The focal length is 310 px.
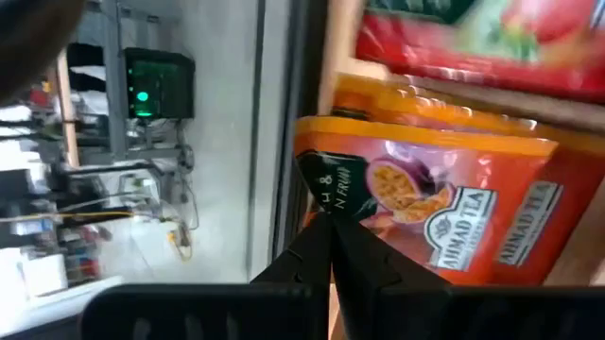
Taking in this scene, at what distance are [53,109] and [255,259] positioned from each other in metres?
1.82

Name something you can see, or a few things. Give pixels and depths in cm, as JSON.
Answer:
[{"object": "orange tea sachet", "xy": [444, 208], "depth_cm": 9.8}]

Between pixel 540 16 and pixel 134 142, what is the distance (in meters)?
2.94

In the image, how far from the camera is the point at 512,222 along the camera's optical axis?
0.317ft

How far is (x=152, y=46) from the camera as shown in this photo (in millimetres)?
2578

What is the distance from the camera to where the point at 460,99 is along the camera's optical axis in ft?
0.29

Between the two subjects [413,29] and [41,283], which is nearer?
[413,29]

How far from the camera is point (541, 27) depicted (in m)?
0.08

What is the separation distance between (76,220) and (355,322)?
3.26 meters

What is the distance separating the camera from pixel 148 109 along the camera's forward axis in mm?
2231

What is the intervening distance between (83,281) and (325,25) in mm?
4626

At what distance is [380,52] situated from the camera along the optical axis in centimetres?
8.9

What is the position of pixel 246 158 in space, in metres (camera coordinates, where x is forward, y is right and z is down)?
(1.951, -0.369, -0.095)

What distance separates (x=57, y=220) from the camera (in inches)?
98.29

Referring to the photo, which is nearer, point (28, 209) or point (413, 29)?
point (413, 29)

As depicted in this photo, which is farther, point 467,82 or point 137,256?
point 137,256

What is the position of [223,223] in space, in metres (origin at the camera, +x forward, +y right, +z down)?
(2.335, -0.616, 0.383)

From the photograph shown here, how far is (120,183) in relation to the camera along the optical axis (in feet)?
11.00
